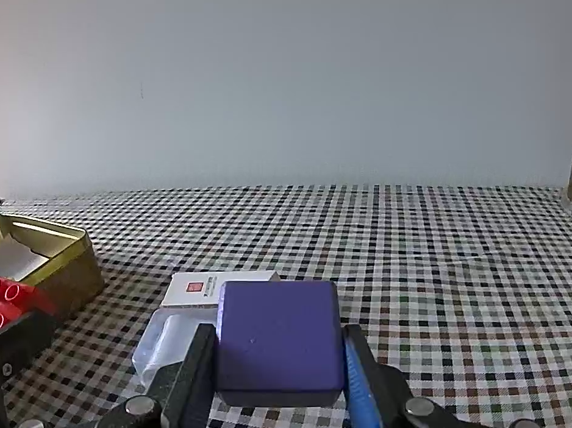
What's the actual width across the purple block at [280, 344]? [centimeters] About 3.7 centimeters, judging by the image.
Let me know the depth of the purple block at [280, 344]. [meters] Approximately 0.107 meters.
